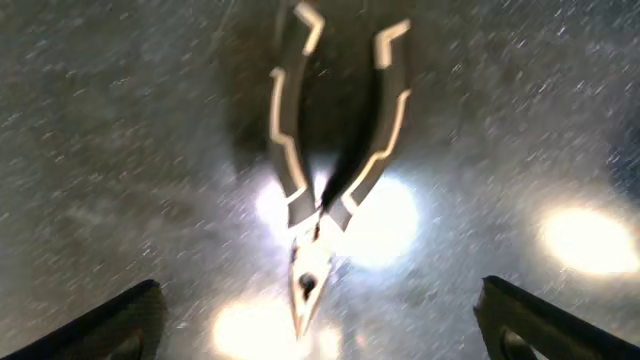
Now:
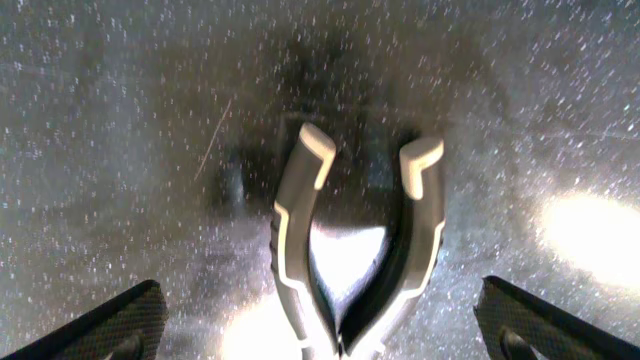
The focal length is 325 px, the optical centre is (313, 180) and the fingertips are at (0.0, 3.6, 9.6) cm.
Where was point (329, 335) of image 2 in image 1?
[310, 196]
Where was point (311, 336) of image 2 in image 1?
[297, 190]
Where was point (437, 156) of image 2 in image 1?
[404, 28]
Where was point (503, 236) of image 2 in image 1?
[459, 123]
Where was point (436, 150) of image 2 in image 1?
[403, 23]
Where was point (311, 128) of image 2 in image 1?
[304, 4]
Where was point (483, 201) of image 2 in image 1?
[442, 89]
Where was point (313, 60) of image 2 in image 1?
out of view
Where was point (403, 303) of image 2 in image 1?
[371, 164]
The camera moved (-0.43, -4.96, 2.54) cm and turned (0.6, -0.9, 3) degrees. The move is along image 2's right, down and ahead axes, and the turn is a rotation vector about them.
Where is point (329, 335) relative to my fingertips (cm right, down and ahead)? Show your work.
Match in image 1: (310, 196)
Lens distortion: small
Without the rotation = (310, 196) rotated by (-0.6, 0.9, -3) degrees = (316, 199)
Disparity in y = 199 - 335 = -136 px
Pixels from centre = 199 - 180 = 19 px
Depth = (focal length · move down - pixels from centre · move ahead) / disparity = (325 · (-4.96) - 19 · 2.54) / (-136) = (-1612 - 48.26) / (-136) = -1660.26 / (-136) = 12.2 cm
Right of the camera = (x - centre x) · depth / focal length = (329 - 313) · 12.2 / 325 = 0.6 cm
Down from the camera = (y - centre y) · depth / focal length = (335 - 180) · 12.2 / 325 = 5.8 cm
From the fingertips = (right, down, depth) - fingertips = (0.6, 5.8, 12.2) - (0.0, 3.6, 9.6) = (0.6, 2.2, 2.6) cm
Between the fingers? no
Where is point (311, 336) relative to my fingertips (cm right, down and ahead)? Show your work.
Match in image 1: (297, 190)
Lens distortion: small
Without the rotation = (297, 190) rotated by (-0.6, 0.9, -3) degrees = (303, 194)
Disparity in y = 194 - 336 = -142 px
Pixels from centre = 194 - 180 = 14 px
Depth = (focal length · move down - pixels from centre · move ahead) / disparity = (325 · (-4.96) - 14 · 2.54) / (-142) = (-1612 - 35.56) / (-142) = -1647.56 / (-142) = 11.6 cm
Right of the camera = (x - centre x) · depth / focal length = (311 - 313) · 11.6 / 325 = -0.1 cm
Down from the camera = (y - centre y) · depth / focal length = (336 - 180) · 11.6 / 325 = 5.6 cm
From the fingertips = (right, down, depth) - fingertips = (-0.1, 5.6, 11.6) - (0.0, 3.6, 9.6) = (-0.1, 2.0, 2.0) cm
Between the fingers? no
